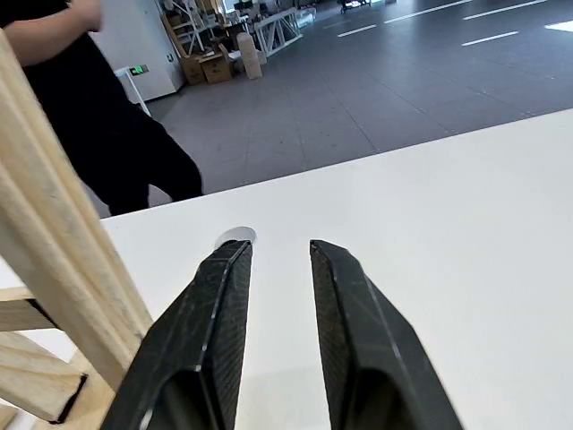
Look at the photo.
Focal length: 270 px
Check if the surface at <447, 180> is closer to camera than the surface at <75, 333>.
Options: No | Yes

No

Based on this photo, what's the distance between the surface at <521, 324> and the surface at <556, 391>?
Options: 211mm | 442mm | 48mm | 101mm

48mm

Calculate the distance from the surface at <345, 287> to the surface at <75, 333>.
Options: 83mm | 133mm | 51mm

133mm

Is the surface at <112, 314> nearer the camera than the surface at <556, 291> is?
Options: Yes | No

Yes

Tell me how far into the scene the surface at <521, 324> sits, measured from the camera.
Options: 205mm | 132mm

205mm

